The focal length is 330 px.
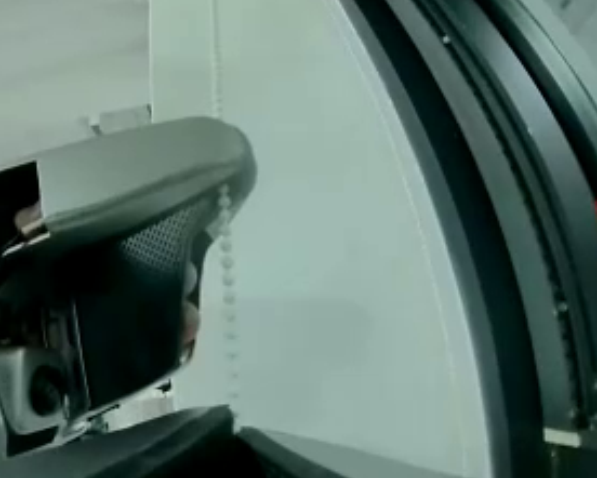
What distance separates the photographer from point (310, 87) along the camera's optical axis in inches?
12.65

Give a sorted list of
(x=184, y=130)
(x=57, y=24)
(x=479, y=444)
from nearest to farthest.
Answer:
1. (x=184, y=130)
2. (x=479, y=444)
3. (x=57, y=24)

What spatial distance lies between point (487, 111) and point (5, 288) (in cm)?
33.6

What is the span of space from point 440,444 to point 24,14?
2.038 meters

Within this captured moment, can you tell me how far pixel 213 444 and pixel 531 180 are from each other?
0.898ft

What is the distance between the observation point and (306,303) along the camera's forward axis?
0.826 ft

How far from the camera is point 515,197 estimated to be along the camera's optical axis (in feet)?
0.779

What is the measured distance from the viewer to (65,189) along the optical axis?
84 millimetres

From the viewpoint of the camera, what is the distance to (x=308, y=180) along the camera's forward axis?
28.6cm

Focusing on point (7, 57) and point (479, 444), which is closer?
point (479, 444)

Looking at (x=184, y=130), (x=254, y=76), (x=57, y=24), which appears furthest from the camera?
(x=57, y=24)

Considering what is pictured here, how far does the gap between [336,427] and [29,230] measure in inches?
9.25

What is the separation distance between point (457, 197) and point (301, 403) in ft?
0.680

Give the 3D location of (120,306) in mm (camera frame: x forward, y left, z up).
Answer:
(108, 66, -25)

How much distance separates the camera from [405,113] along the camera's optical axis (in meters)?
0.309

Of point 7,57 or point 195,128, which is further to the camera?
point 7,57

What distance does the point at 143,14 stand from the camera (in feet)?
4.388

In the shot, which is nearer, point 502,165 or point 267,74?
point 502,165

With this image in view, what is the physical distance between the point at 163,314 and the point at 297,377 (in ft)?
0.488

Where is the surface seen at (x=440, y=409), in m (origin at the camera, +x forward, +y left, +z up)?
(0.238, -0.117, -0.132)

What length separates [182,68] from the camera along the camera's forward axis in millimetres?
310

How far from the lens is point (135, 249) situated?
0.110m

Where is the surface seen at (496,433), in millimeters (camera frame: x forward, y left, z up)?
(223, -162, -148)
